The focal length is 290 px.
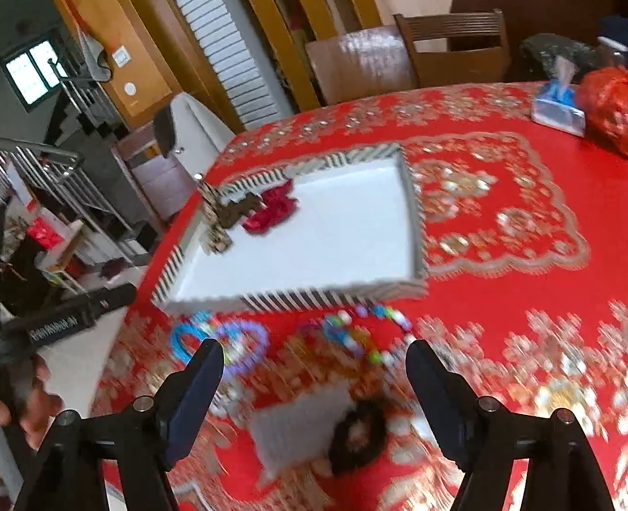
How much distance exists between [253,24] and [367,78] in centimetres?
58.1

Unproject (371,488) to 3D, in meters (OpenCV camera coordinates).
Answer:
(0.044, 0.171, 0.163)

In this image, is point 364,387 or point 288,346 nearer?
point 364,387

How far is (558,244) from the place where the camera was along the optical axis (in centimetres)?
23.0

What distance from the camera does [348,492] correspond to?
0.546ft

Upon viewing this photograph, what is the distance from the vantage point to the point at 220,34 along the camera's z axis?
0.865m

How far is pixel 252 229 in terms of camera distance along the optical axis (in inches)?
15.12

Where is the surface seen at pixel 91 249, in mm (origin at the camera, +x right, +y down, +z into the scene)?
(-2101, -84, 2196)

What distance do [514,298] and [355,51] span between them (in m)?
0.991

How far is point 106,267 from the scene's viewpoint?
2203 mm

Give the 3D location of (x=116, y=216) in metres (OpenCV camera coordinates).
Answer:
(-1.614, -0.337, 1.989)

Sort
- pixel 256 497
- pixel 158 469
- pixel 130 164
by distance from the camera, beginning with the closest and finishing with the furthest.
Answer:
pixel 158 469 < pixel 256 497 < pixel 130 164

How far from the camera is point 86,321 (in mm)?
143

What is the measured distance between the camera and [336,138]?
51.9cm

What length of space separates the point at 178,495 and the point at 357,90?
1.180 metres

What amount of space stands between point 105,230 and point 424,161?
2.387m

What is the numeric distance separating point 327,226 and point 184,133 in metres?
0.808

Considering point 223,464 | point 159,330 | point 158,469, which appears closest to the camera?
point 158,469

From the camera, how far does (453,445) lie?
0.207 ft

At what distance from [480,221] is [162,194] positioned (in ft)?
3.629

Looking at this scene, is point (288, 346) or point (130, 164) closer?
point (288, 346)

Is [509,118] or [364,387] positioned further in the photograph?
[509,118]

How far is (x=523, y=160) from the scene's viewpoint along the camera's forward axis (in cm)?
32.4
